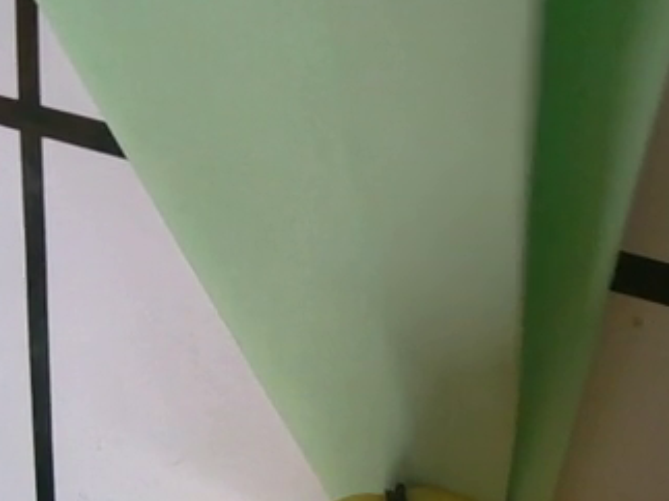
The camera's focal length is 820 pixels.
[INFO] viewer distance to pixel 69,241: 0.11 meters
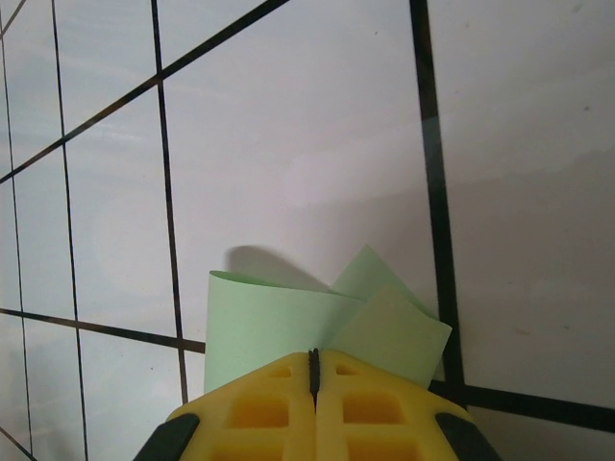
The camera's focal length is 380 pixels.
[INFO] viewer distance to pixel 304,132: 0.10 meters
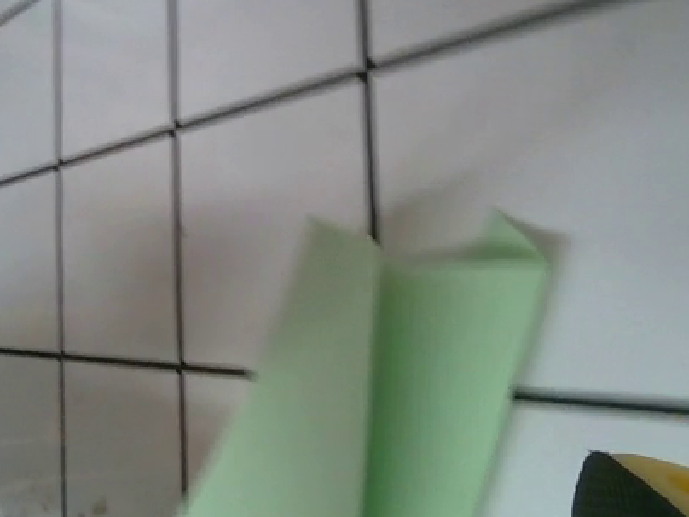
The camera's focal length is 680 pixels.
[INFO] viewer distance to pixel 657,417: 0.17 meters
